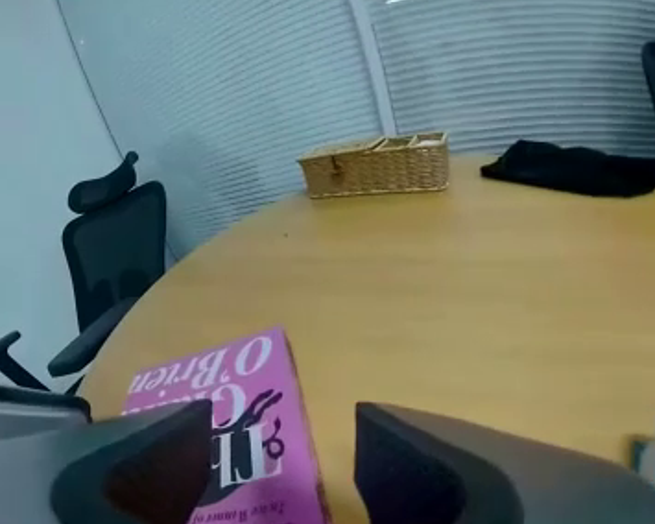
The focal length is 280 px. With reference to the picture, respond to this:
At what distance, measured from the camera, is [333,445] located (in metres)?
0.17

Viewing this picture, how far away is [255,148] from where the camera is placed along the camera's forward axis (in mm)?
813

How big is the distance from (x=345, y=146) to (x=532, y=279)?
0.57 m

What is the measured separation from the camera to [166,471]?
5.5 centimetres

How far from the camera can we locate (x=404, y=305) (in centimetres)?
27.6

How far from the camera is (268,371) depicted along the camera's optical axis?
0.665ft

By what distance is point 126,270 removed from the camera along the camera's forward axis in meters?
0.76

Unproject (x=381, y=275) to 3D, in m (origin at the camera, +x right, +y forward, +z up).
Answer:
(0.063, 0.326, -0.016)

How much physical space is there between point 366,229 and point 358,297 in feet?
0.53

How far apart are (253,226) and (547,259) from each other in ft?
1.66

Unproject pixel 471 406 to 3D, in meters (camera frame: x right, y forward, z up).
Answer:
(0.102, 0.174, -0.099)

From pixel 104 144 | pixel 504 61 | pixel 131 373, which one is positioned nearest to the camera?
pixel 131 373

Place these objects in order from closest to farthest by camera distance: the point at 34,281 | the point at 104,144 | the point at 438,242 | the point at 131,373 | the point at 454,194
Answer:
1. the point at 131,373
2. the point at 438,242
3. the point at 454,194
4. the point at 34,281
5. the point at 104,144

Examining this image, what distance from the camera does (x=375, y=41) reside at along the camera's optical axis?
1.872 ft

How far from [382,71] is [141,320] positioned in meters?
0.74

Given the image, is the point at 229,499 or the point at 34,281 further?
the point at 34,281

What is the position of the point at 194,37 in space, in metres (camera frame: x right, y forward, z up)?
(-0.374, 0.640, 0.674)

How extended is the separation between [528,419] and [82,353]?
536mm

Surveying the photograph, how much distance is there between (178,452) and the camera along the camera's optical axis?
0.200 ft

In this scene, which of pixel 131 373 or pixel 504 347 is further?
pixel 131 373

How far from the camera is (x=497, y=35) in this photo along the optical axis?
1.631 feet

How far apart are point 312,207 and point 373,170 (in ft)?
0.47

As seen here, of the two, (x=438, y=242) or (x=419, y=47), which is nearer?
(x=438, y=242)
